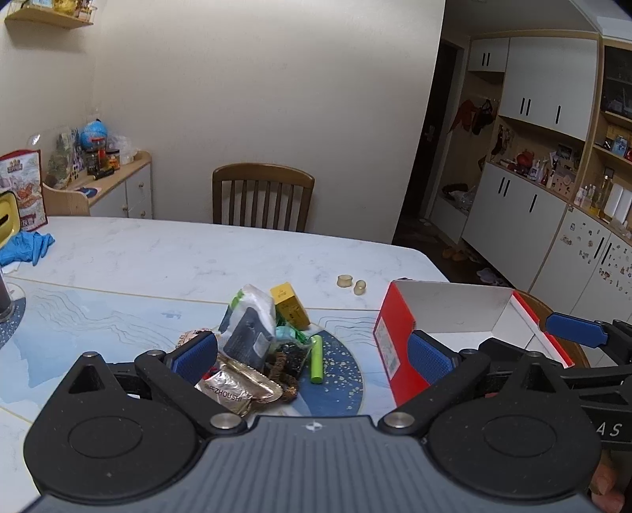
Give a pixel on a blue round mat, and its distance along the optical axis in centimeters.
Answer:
(339, 379), 39.7 centimeters

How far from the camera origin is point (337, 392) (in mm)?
376

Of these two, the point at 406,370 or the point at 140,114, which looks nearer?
the point at 406,370

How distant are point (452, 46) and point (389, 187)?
238.0 cm

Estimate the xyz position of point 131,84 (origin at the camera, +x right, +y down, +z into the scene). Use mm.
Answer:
(-830, -817, 974)

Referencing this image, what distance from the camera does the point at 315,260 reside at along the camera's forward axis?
67.2 centimetres

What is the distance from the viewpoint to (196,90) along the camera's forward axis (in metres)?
1.070

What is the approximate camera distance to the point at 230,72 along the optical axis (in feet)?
3.475

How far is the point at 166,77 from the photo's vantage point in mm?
1004

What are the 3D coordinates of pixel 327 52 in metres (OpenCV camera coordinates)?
(0.063, -0.935, 1.072)

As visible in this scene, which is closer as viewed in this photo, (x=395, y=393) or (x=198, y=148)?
(x=395, y=393)

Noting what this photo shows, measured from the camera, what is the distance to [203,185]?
4.289ft

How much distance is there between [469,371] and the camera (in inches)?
3.10

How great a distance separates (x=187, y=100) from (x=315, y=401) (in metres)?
1.286

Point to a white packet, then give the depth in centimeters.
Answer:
[252,302], 33.4 centimeters

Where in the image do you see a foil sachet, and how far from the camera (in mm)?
(233, 388), 309 mm

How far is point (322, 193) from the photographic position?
1429mm

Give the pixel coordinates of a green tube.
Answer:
(316, 358)

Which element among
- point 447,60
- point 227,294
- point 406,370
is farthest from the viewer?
point 447,60

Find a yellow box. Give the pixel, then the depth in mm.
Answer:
[289, 305], 433 mm

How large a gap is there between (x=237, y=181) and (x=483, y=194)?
217.3cm

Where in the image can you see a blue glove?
(26,246)

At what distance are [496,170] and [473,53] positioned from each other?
4.526ft
